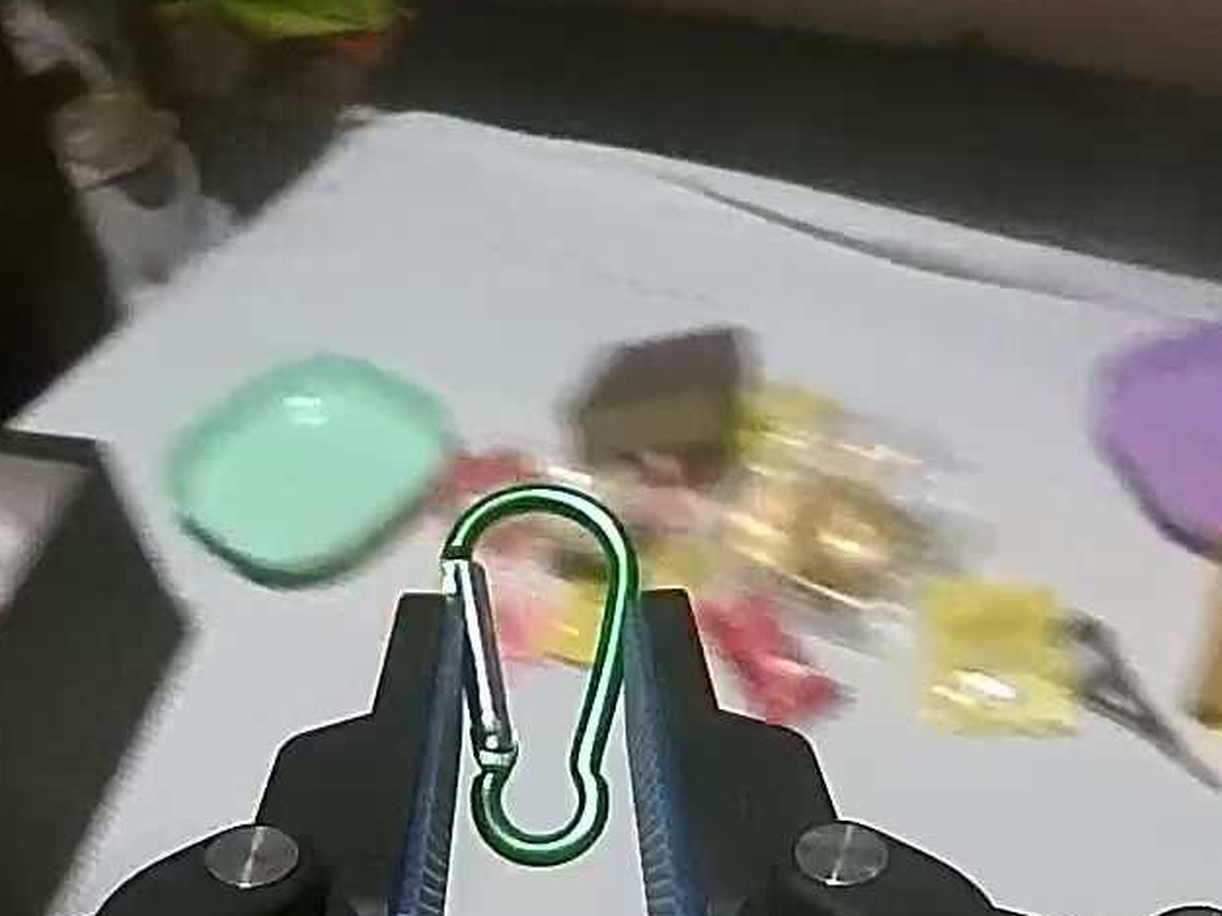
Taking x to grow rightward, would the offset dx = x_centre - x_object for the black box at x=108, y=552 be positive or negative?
Positive
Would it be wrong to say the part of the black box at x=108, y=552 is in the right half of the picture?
Yes
